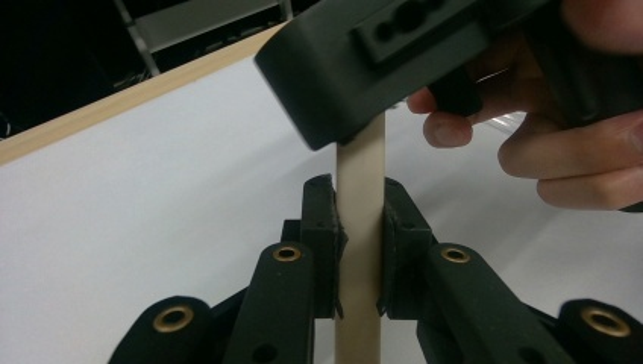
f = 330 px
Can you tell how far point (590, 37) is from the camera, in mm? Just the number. 100
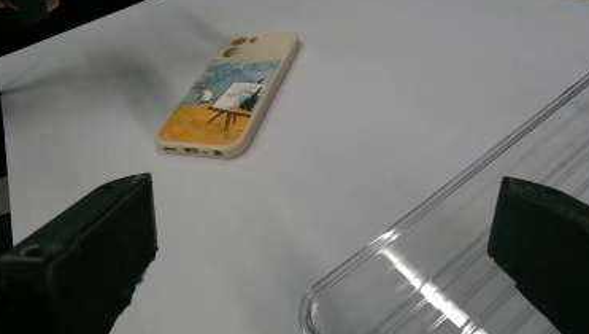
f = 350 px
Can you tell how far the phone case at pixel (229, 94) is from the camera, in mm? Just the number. 289
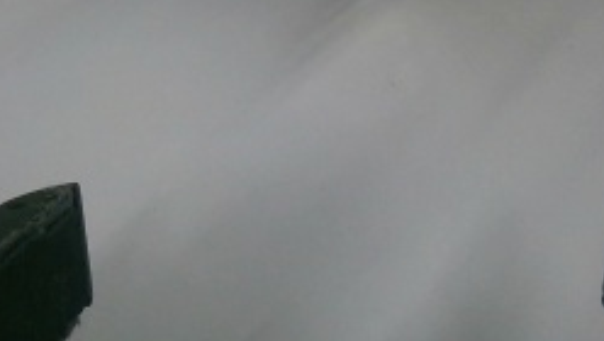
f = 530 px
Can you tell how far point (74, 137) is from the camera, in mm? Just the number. 177
